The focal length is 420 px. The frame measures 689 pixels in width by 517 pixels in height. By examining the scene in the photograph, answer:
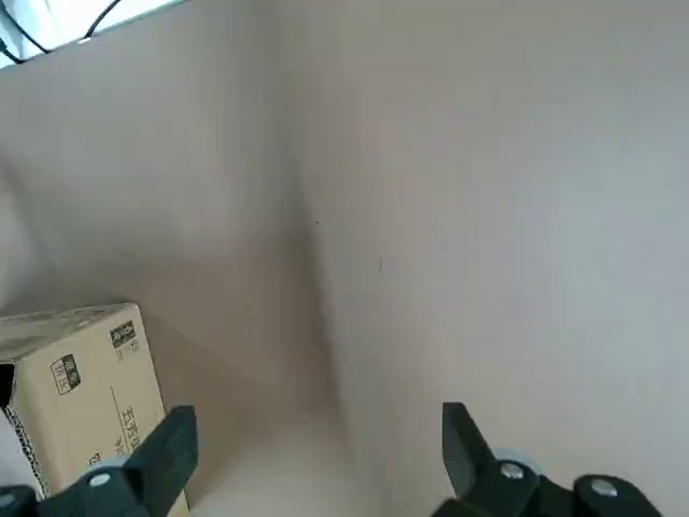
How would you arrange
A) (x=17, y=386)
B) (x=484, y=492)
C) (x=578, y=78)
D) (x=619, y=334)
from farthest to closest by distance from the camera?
(x=619, y=334), (x=578, y=78), (x=17, y=386), (x=484, y=492)

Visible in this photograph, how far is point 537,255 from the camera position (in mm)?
515

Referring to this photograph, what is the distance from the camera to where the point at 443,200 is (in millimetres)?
515

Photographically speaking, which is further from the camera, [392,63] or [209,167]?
[209,167]

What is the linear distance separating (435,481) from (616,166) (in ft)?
1.554

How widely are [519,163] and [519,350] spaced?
9.35 inches

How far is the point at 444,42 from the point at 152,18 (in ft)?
1.178

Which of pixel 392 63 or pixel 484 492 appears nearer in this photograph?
pixel 484 492

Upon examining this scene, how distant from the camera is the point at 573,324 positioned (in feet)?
1.723

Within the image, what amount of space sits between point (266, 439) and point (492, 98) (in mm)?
545

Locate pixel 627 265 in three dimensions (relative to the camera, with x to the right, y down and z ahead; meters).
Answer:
(0.344, 0.006, 0.505)

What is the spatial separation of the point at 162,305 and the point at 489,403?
46.6 cm

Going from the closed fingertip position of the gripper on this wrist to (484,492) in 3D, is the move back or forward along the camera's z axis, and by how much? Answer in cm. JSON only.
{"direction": "back", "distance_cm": 6.7}

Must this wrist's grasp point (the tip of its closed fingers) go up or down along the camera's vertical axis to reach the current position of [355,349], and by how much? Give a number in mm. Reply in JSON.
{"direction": "down", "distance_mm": 65}

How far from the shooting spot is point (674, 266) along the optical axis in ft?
1.636

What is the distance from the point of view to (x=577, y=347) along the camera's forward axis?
1.737ft

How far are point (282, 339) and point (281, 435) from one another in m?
0.145

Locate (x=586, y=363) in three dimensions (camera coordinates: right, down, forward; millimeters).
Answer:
(309, 133, 532)

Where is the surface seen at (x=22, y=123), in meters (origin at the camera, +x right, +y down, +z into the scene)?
(-0.432, -0.183, 0.552)

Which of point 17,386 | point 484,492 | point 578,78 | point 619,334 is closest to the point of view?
point 484,492

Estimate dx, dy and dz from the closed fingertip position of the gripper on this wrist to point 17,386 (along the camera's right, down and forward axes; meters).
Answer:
(-0.297, 0.063, 0.230)

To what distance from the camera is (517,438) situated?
55.9cm

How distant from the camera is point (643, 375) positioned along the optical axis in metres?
0.526

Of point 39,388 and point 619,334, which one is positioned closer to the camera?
point 39,388

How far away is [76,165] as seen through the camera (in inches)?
21.86

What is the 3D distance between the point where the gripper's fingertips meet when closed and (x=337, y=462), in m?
0.496

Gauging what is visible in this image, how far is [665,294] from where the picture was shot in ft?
1.659
